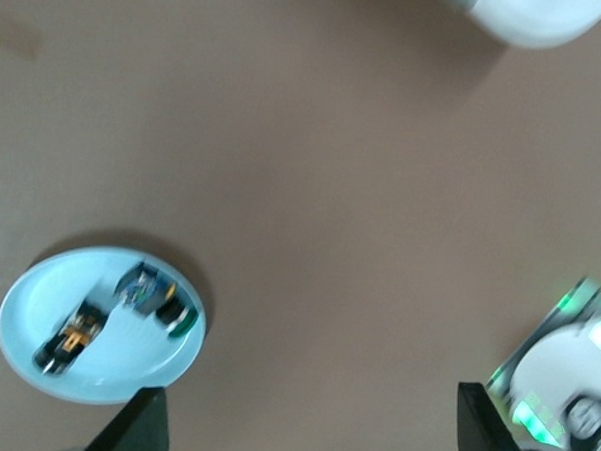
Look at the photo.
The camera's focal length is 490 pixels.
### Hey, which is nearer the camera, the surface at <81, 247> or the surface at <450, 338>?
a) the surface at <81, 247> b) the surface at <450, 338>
a

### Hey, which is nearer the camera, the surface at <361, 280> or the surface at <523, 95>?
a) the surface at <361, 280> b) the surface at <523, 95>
b

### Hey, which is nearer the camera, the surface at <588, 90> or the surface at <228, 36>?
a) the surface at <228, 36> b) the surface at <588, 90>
a

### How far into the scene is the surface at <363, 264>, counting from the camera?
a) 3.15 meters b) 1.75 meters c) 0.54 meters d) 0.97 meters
c

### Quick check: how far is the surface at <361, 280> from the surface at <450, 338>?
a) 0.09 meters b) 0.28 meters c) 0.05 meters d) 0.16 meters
d

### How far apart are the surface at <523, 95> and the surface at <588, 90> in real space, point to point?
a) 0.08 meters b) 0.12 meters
a

